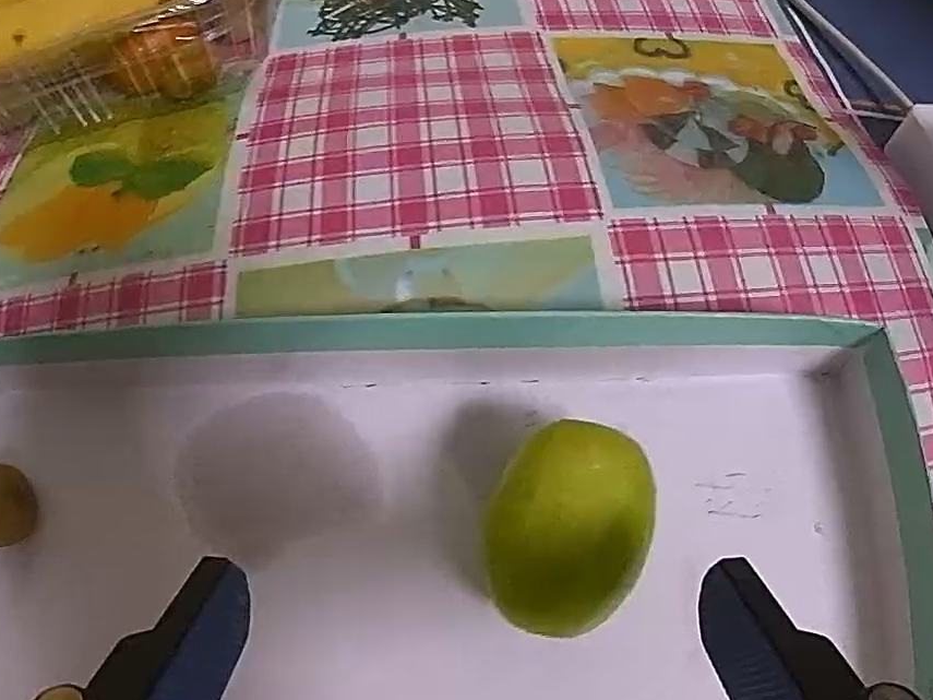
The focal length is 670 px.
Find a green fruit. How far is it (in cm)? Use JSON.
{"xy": [566, 529], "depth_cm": 13.7}
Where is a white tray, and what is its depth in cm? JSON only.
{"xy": [892, 398], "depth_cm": 16.1}
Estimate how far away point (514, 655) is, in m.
0.159
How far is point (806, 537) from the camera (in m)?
0.169
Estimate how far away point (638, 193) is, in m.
0.212
